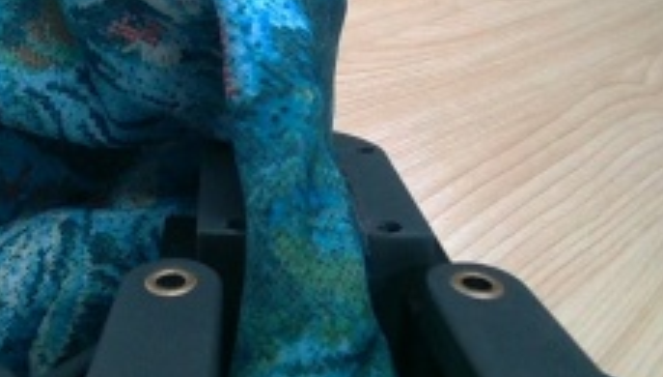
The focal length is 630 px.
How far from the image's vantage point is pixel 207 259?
0.260 ft

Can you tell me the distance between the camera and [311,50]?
8.6 cm

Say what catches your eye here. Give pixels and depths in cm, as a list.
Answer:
- cloth (56, 88): 10.6 cm

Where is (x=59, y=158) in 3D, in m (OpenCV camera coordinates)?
(-0.055, -0.006, 0.120)

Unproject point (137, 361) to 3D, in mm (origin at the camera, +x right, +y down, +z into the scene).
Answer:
(-18, 16, 59)

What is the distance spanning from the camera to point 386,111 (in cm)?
36.1

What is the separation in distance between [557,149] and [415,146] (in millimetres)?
90

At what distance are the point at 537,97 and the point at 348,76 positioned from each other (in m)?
0.123

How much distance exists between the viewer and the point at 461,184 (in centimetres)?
34.1

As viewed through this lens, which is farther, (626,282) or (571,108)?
(571,108)

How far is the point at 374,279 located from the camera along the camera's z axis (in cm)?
8.3

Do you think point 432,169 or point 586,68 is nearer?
point 432,169

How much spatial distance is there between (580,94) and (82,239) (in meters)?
0.390

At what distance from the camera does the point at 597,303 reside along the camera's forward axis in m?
0.317

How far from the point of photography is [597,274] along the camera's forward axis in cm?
32.9

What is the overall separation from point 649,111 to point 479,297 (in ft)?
1.346

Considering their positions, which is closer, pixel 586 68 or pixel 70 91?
pixel 70 91

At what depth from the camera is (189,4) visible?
0.087m
